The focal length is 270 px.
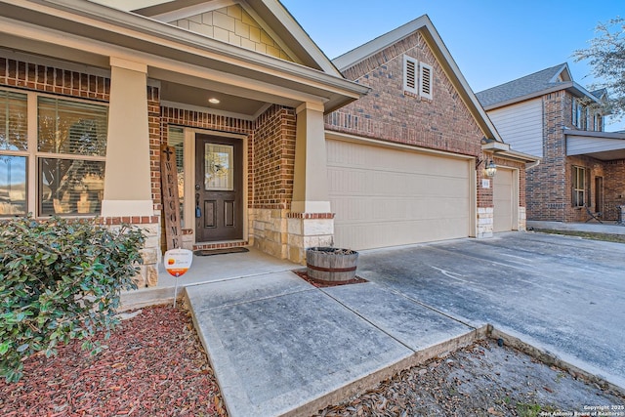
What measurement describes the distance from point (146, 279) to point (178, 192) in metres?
2.12

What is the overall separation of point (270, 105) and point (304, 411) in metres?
4.17

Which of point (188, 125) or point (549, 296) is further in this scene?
point (188, 125)

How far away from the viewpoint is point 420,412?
1.44 m

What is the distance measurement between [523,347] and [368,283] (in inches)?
61.8

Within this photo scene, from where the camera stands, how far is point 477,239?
6883mm

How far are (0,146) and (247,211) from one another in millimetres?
3271

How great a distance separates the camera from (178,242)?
14.2 feet

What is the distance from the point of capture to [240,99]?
4.25m

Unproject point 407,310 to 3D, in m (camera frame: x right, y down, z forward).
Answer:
(0.90, 0.96, 2.53)

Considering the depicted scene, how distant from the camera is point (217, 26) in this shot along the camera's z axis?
3299 mm

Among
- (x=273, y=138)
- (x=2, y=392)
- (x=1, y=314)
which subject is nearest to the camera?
(x=1, y=314)

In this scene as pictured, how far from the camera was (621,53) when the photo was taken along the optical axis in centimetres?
886

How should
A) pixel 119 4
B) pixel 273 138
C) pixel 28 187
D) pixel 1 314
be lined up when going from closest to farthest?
pixel 1 314 < pixel 119 4 < pixel 28 187 < pixel 273 138

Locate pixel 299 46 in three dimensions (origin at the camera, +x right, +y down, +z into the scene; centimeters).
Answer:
(-18, -217, 357)

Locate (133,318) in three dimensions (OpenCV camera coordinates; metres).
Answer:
(-1.65, 1.02, 2.46)

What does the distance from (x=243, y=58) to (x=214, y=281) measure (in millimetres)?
2582

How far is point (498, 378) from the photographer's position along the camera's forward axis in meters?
1.71

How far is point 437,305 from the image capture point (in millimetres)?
2680

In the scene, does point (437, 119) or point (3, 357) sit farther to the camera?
point (437, 119)

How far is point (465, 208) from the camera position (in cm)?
711

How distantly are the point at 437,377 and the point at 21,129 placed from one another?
15.7ft
